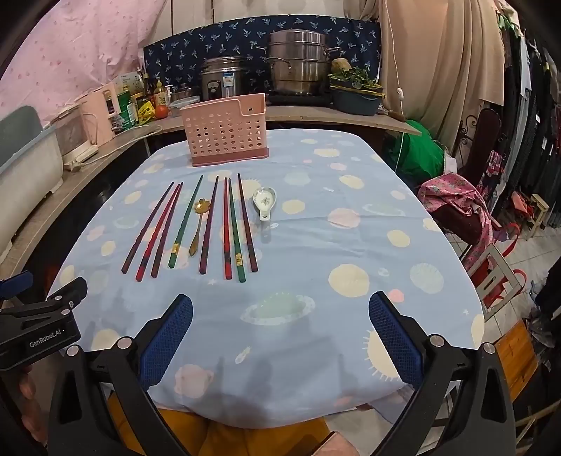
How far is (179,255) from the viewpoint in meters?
0.272

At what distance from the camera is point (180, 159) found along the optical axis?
52.0 centimetres

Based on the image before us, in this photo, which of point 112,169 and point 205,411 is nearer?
point 205,411

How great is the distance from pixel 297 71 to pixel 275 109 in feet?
0.695

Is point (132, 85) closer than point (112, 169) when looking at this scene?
No

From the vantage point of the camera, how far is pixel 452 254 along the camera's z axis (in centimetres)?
25.2

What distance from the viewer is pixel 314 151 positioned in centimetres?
50.4

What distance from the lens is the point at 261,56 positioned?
93.4 cm

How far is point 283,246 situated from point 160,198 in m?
0.279

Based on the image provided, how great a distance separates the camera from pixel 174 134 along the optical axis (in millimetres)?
742

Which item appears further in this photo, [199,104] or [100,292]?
[199,104]

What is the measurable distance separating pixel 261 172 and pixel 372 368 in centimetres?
38.1

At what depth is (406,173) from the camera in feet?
2.974

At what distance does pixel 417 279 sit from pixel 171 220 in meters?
0.374

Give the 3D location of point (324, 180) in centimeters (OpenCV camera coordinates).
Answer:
(7.9, -10.4, 39.4)

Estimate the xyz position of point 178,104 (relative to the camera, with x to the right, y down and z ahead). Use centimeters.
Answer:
(-47.8, -60.2, 78.3)

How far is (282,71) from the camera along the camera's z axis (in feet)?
2.416
